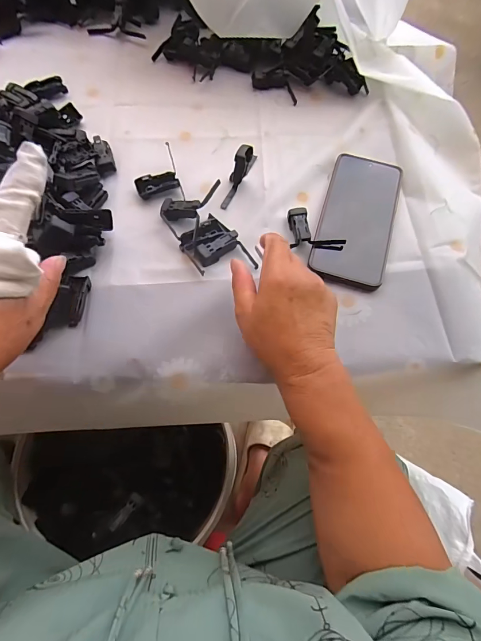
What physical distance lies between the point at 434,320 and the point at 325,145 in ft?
0.796

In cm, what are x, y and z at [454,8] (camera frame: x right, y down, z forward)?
(89.4, -130.2, 145.6)

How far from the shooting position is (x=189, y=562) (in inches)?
13.08

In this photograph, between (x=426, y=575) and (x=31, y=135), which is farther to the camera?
(x=31, y=135)

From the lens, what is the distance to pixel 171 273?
0.362 meters

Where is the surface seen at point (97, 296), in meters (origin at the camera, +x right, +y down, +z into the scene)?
(-0.141, -0.024, 0.346)

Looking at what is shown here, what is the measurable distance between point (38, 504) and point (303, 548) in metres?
0.363

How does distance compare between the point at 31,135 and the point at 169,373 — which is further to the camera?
the point at 31,135

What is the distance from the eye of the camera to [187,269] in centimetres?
36.4

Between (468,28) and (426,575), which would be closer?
(426,575)

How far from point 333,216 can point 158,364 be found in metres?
0.246

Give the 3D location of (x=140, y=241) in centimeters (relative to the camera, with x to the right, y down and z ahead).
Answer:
(-10.8, -8.5, 37.5)

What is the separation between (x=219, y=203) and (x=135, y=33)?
30.9 centimetres

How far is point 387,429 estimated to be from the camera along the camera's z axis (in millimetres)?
831

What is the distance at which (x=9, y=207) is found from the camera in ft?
0.728

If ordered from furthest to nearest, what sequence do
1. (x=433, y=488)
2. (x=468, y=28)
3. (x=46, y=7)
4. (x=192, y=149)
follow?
(x=468, y=28)
(x=433, y=488)
(x=46, y=7)
(x=192, y=149)

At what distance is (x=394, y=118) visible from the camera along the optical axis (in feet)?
1.423

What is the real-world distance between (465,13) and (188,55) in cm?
166.0

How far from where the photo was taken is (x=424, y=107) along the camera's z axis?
45.4 centimetres

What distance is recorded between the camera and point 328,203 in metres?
0.394

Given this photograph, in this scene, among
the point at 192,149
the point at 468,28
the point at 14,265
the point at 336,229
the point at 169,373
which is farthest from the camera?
the point at 468,28

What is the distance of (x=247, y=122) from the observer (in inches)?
17.27

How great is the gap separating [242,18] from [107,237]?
33.1 centimetres
